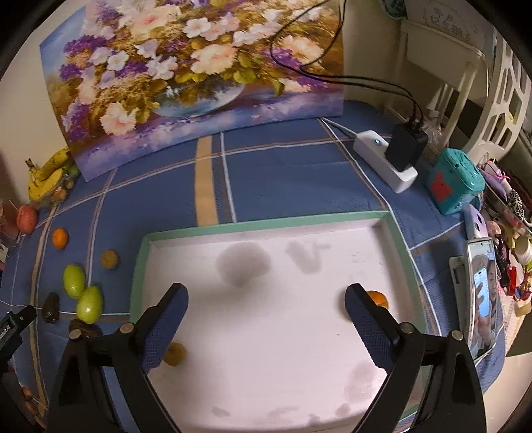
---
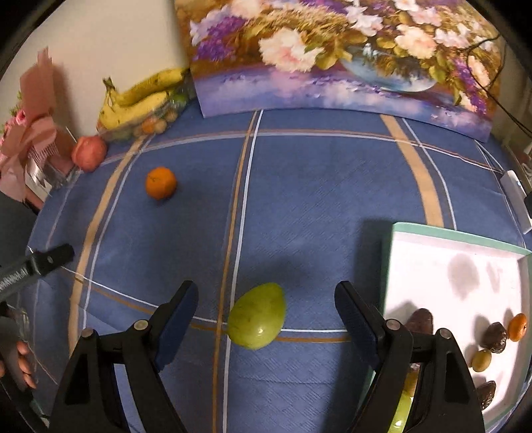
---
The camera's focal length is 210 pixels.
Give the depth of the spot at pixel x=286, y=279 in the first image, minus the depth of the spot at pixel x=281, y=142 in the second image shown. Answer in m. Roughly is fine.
-0.03 meters
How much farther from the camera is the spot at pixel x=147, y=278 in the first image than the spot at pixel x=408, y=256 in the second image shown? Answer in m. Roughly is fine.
0.05 meters
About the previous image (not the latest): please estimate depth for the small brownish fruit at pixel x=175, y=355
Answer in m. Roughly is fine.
0.15 meters
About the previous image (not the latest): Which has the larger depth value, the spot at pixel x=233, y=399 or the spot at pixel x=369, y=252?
The spot at pixel x=369, y=252
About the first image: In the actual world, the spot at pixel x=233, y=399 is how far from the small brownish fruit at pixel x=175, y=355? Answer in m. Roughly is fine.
0.07 meters
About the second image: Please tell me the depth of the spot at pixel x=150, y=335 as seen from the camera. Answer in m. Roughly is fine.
0.06 meters
